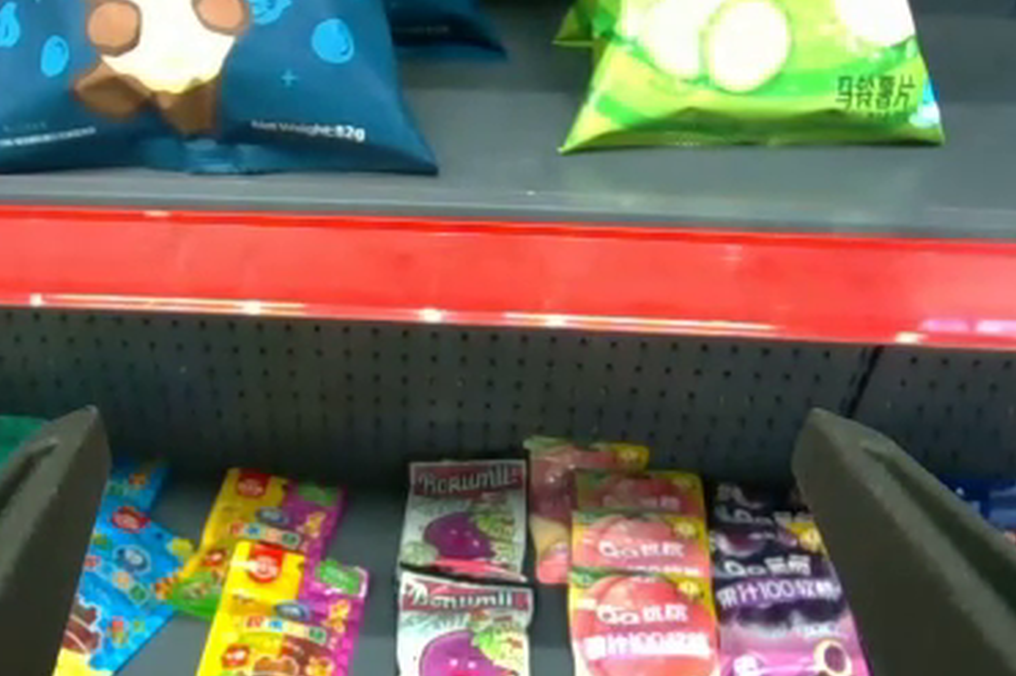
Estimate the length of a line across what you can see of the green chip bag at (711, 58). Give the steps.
Physical size: about 13.9 cm
Opposite edges: (599, 61), (919, 54)
Size in pixels = sqrt((919 - 599)^2 + (61 - 54)^2) = 320 px
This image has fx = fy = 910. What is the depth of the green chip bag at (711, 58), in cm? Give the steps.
Depth = focal length * physical size / size in pixels = 910 * 13.9 / 320 = 39.5 cm
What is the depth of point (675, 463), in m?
0.85
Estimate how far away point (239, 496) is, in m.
0.84
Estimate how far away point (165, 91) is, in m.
0.36
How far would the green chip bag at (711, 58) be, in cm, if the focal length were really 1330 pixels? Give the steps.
Depth = focal length * physical size / size in pixels = 1330 * 13.9 / 320 = 57.8 cm
